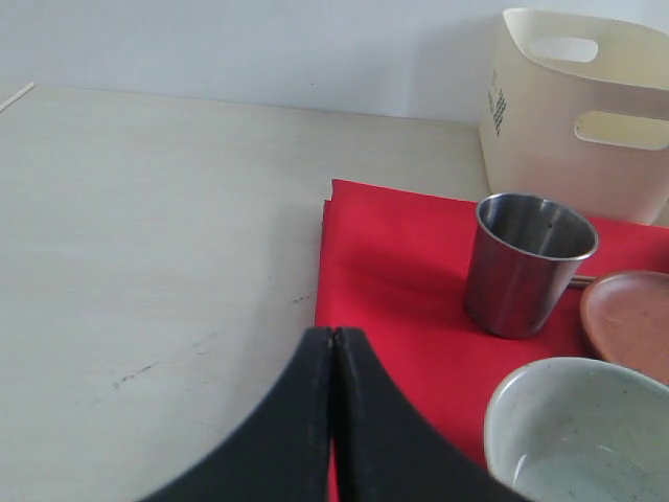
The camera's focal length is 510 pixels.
Who's farther from the camera here, the spot at pixel <554, 451> or the spot at pixel <550, 299>?
the spot at pixel <550, 299>
Straight-line distance, the spot at pixel <110, 103> to the spot at pixel <415, 460>? Answer in centimetres.
66.7 cm
In terms of distance from the camera, by what margin does the spot at pixel <110, 103> exceed the spot at pixel <564, 439>? Answer in centimetres.
35.6 cm
Compared with the spot at pixel <415, 460>, is the spot at pixel <229, 65> closer to the camera?
no
Find the depth of the spot at pixel <497, 271>. Answer in centimetres.
33.0 cm
If I drew a straight line from the spot at pixel <564, 439> to the spot at pixel <229, 65>, how long would it be? Answer in centimetres.
54.5 cm
